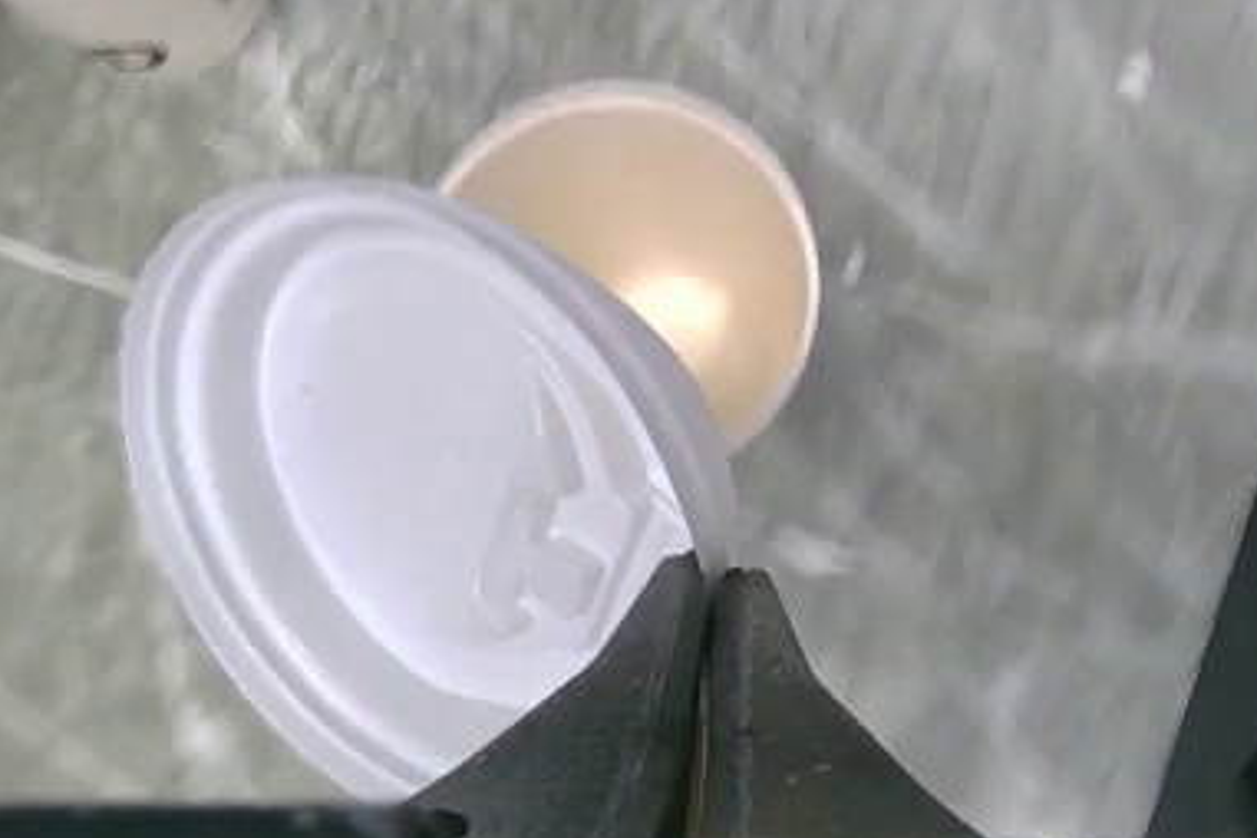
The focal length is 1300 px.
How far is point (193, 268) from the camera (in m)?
0.149
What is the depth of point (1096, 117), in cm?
39.8
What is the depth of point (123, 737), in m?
0.371
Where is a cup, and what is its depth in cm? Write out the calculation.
Position in the image: (641, 186)
Endpoints: (532, 101), (806, 349)
Size in pixels = √((806 - 532)² + (349 - 101)²) = 370 px
Real size ≈ 8.2 cm
Depth = focal length · real size / size in pixels = 1300 · 8.2 / 370 = 28.8 cm
